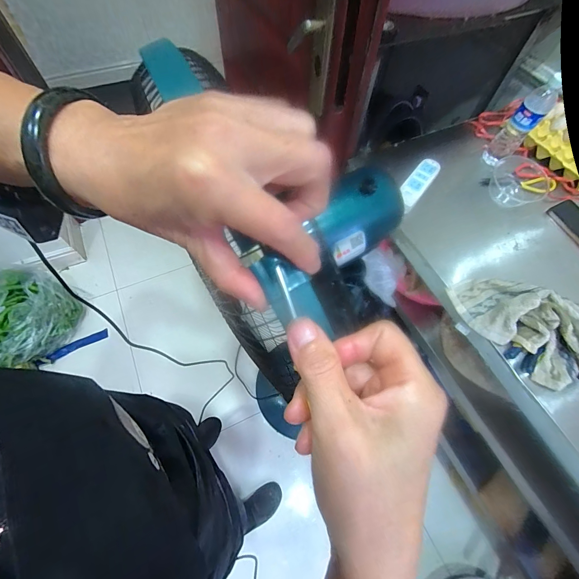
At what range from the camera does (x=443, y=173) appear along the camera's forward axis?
965mm

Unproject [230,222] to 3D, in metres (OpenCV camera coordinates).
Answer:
(-0.026, -0.030, 0.136)

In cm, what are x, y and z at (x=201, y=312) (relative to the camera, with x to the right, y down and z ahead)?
(-45.5, 11.9, 159.7)

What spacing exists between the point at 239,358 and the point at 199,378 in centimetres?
20.2

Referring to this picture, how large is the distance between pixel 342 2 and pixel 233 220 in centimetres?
69.4

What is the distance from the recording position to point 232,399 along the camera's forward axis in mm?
1319

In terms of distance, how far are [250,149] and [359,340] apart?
0.374 ft

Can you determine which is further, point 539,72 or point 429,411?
point 539,72

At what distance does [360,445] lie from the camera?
13.0 centimetres

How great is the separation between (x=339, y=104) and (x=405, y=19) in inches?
11.03

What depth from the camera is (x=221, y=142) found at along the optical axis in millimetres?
127

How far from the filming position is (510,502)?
3.448 feet

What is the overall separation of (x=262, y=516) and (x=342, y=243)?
3.894 feet

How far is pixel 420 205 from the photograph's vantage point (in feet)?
3.431

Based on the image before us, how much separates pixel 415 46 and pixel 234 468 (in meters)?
2.045

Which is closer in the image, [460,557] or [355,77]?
[355,77]

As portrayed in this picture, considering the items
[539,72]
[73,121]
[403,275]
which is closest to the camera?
[73,121]

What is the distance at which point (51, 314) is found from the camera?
1.411 m

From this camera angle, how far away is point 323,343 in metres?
0.153

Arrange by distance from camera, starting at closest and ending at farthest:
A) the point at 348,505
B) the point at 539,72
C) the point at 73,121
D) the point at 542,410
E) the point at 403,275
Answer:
1. the point at 348,505
2. the point at 73,121
3. the point at 542,410
4. the point at 403,275
5. the point at 539,72

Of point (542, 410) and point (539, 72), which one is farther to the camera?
point (539, 72)

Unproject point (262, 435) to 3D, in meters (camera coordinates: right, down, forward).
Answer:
(-0.114, 0.609, 1.279)

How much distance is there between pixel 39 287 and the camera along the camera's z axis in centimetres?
143.6
